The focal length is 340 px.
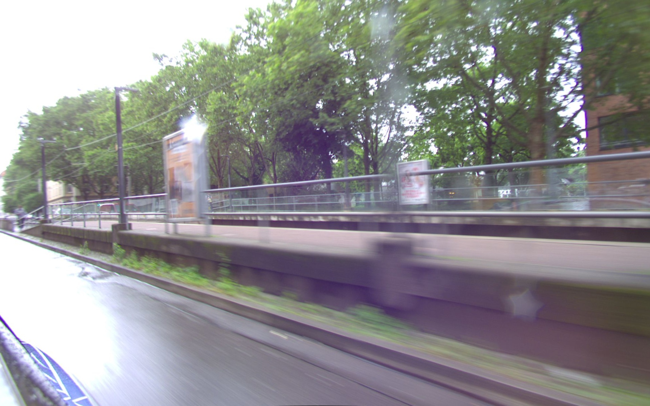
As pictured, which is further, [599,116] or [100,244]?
[599,116]

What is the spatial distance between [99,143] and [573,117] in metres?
57.5

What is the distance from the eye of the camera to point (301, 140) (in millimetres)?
24065

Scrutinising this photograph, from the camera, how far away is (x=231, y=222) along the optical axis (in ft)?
19.3

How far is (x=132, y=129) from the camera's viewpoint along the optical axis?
37978 millimetres

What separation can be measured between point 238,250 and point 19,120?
7648 centimetres

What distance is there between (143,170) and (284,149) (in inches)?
1093

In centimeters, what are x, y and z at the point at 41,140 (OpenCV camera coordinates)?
(-4525, -964, 5482)

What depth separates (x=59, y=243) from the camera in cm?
1442

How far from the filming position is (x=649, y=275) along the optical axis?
2.86 meters

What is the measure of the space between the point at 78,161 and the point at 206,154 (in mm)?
57699

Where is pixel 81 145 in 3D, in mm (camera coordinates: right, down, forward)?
(-36966, -8515, 52324)

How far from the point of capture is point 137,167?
36682 millimetres

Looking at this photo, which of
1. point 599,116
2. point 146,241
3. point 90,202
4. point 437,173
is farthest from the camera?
point 90,202

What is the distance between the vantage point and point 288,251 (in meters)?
5.42

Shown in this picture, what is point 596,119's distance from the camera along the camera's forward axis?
22.6 metres

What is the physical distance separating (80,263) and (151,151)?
117 ft

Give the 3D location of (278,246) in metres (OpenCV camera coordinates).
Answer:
(-0.75, 0.78, 6.15)

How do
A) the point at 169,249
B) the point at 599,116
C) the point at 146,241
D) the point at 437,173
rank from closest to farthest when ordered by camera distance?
1. the point at 437,173
2. the point at 169,249
3. the point at 146,241
4. the point at 599,116

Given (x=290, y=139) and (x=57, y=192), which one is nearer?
(x=290, y=139)

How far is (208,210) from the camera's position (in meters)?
6.47

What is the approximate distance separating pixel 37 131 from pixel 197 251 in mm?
65384

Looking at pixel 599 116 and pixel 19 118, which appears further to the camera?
pixel 19 118
